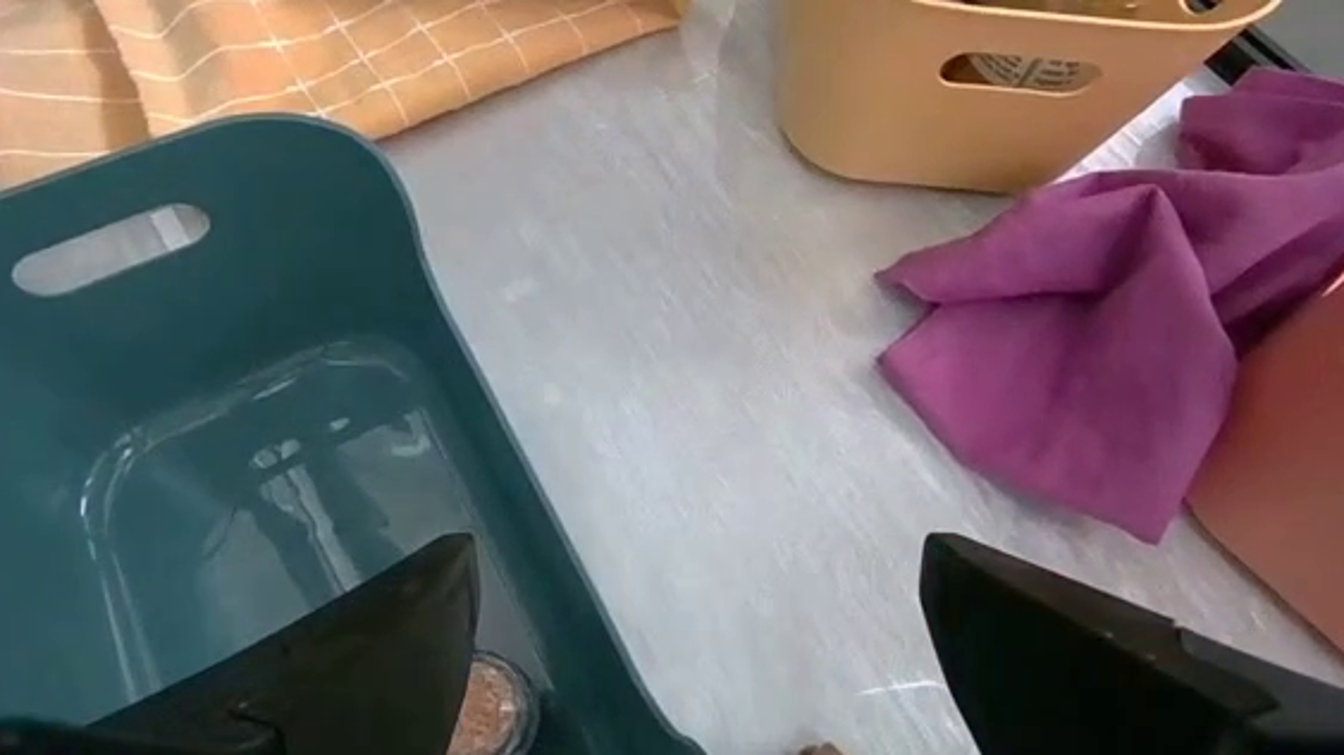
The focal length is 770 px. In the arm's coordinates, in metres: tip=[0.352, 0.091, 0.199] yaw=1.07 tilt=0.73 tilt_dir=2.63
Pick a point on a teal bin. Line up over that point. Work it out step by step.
Teal bin: at (173, 443)
Where the gripper would land: (657, 670)
Error right in the picture ~ -0.203 m
Error up in the picture ~ 0.090 m
Picture right, in the arm's axes = (cos(yaw), sin(yaw)) = (cos(1.07), sin(1.07)) = (0.480, 0.877)
Picture up, in the arm's axes = (-sin(yaw), cos(yaw)) = (-0.877, 0.480)
Move = error right * picture right + error up * picture up = -0.203 * (0.480, 0.877) + 0.090 * (-0.877, 0.480) = (-0.176, -0.135) m
Goal = tip + move = (0.352, 0.091) + (-0.176, -0.135) = (0.176, -0.044) m
Distance to move = sqrt((-0.176)**2 + (-0.135)**2) = 0.222 m
Already lined up (within 0.02 m)? 0.222 >= 0.02, so no
